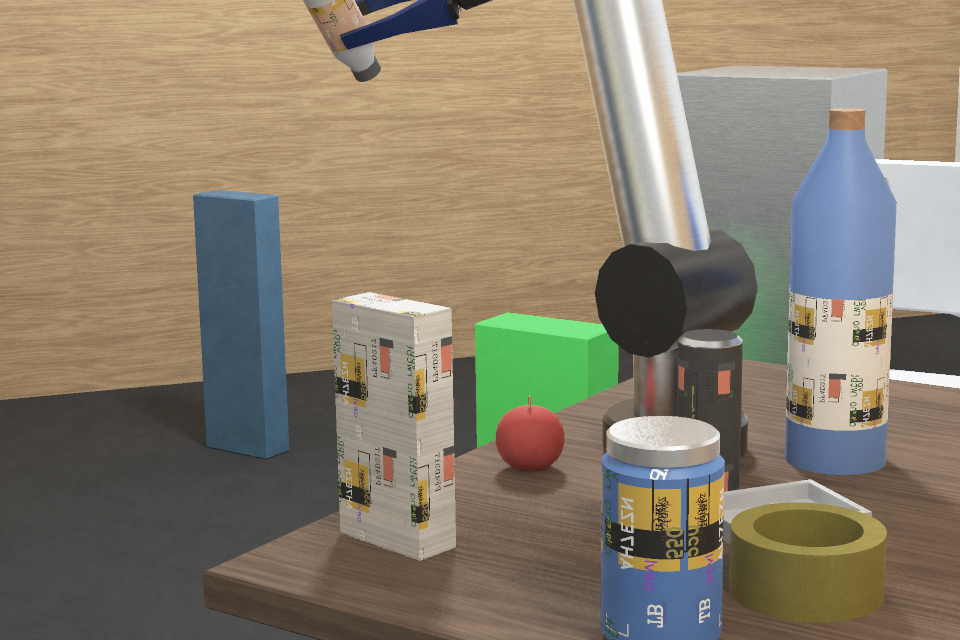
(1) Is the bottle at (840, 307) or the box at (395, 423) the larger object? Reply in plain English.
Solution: Measured along its longest side, the larger of the box at (395, 423) and the bottle at (840, 307) is the bottle.
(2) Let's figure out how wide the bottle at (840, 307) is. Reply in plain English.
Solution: The physical width of the bottle at (840, 307) comes out to 8.5 cm.
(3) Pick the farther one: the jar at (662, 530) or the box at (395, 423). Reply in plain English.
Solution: Between the box at (395, 423) and the jar at (662, 530), the one that lies farther from the camera is the box.
